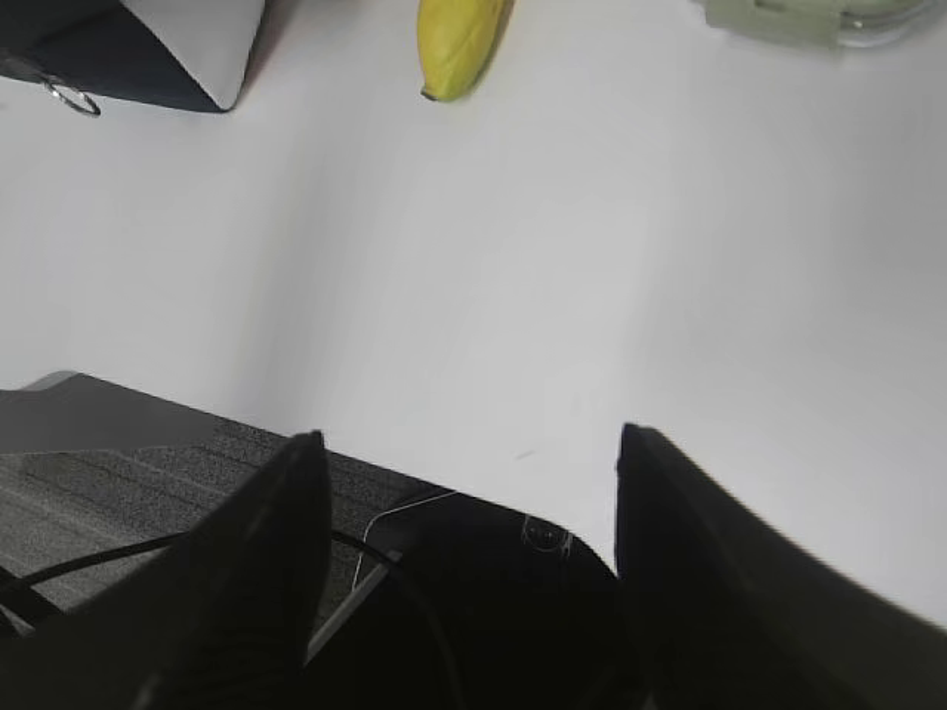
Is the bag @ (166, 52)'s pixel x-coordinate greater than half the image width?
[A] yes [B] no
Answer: [B]
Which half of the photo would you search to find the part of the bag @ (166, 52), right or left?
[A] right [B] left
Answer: [B]
